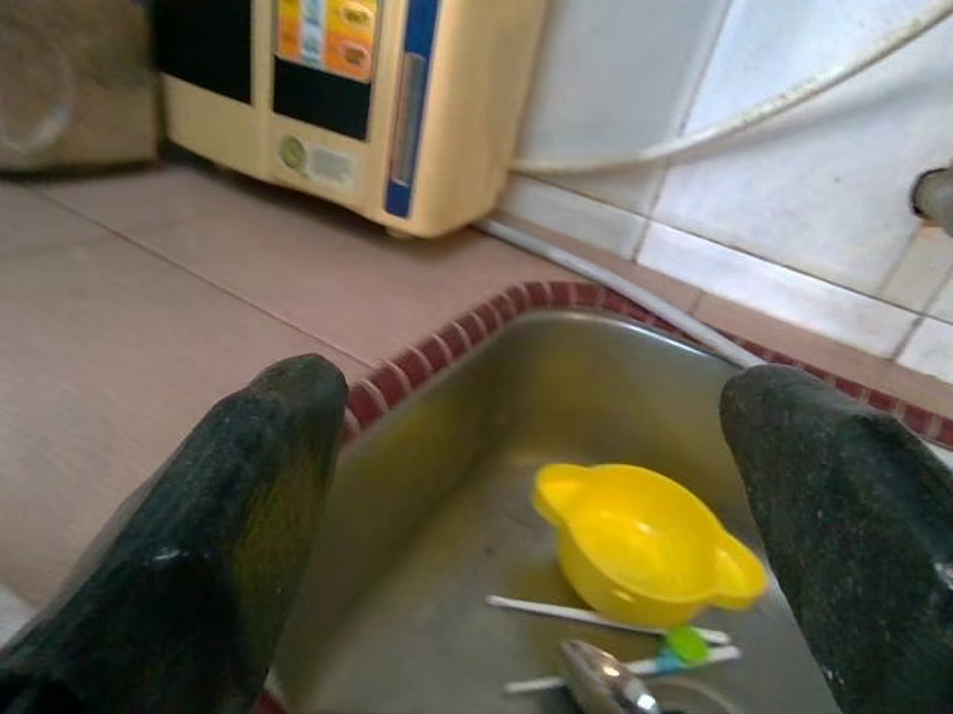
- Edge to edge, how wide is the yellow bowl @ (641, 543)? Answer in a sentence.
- The physical width of the yellow bowl @ (641, 543) comes out to 123 millimeters.
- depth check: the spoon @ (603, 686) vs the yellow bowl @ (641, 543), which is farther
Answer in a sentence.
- Checking the spoon @ (603, 686) against the yellow bowl @ (641, 543), the farther from the camera turns out to be the yellow bowl.
